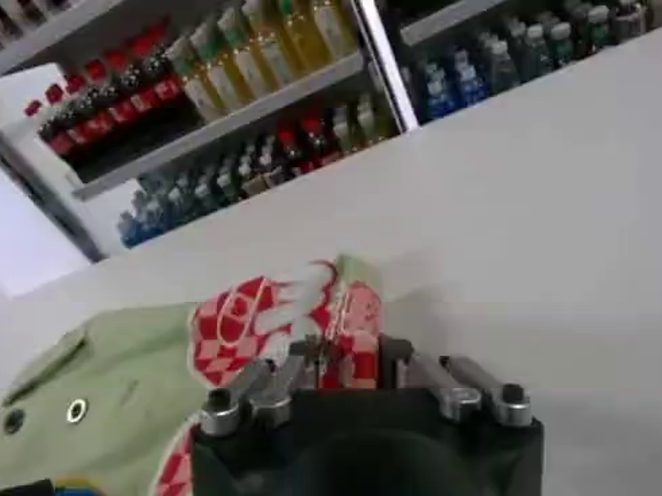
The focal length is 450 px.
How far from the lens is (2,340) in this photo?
1.578 ft

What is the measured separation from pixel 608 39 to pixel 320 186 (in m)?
0.970

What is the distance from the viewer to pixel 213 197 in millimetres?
1295

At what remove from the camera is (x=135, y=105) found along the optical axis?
115.7 centimetres

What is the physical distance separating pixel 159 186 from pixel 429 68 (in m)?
0.926

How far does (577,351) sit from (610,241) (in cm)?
7.0

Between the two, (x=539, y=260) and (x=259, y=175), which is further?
(x=259, y=175)

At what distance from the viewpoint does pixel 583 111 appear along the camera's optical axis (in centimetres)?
32.3

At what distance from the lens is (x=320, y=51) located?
1078mm

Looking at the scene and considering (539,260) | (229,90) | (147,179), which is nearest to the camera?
(539,260)

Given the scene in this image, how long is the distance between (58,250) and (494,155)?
2.374m

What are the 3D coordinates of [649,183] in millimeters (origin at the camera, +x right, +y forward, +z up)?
(175, 240, 35)

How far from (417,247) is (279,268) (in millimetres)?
110

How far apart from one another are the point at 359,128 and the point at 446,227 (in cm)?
94.6

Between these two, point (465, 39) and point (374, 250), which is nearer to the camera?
point (374, 250)

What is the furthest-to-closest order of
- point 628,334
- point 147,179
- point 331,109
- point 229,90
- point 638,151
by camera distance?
point 147,179, point 331,109, point 229,90, point 638,151, point 628,334

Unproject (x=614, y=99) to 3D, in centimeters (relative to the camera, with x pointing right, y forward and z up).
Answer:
(20.5, 31.8, 10.8)

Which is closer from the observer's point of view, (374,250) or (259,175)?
(374,250)

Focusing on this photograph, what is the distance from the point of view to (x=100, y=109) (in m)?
1.171

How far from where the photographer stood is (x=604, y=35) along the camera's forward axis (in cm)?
100.0

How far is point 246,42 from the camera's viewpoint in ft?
3.542

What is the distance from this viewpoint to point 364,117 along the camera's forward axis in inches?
45.12

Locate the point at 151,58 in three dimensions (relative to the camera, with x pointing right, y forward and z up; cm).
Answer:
(-44.0, 110.7, 46.3)
